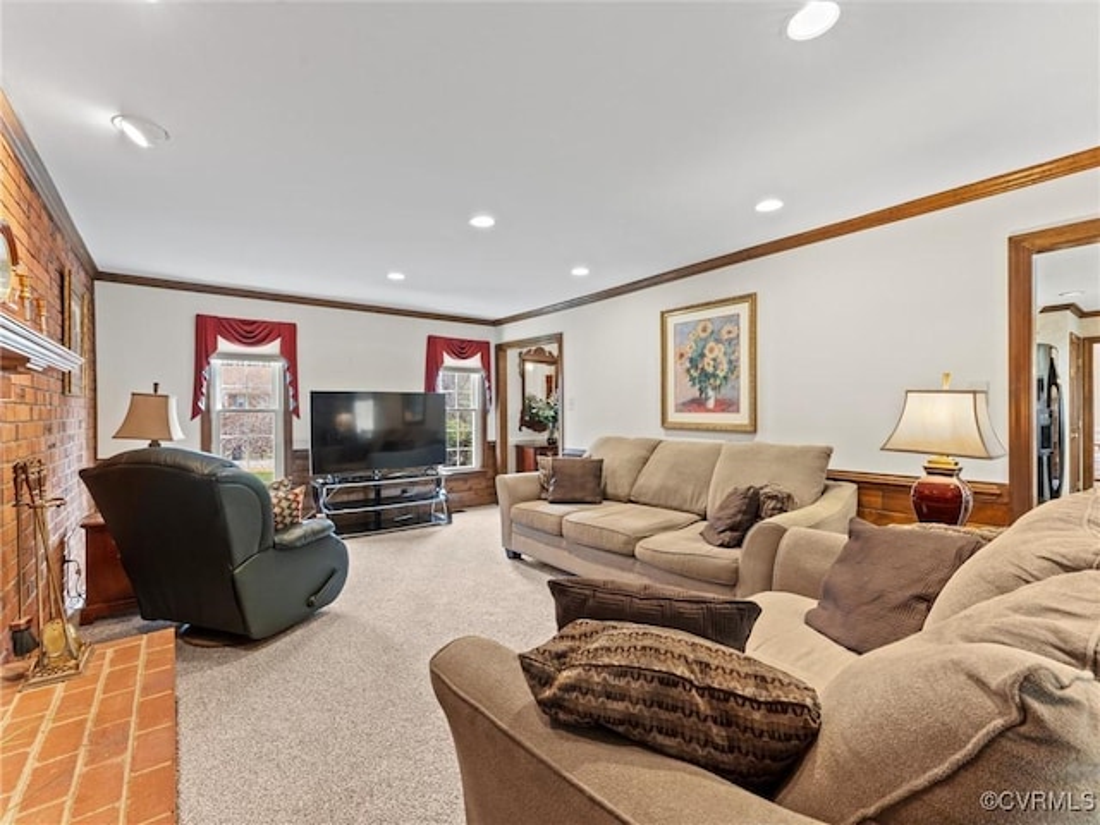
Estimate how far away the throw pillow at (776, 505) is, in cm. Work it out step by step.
Opposite edges: (759, 503), (796, 503)
Physical size ~ 20.6 cm
Apparent size = 796 - 759 = 37 px
Focal length ~ 530 px
Distance from the camera = focal length * physical size / apparent size = 530 * 20.6 / 37 = 295.1 cm
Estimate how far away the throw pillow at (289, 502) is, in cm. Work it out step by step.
Opposite edges: (286, 478), (286, 529)
Physical size ~ 29.7 cm
Apparent size = 529 - 478 = 51 px
Distance from the camera = focal length * physical size / apparent size = 530 * 29.7 / 51 = 308.6 cm
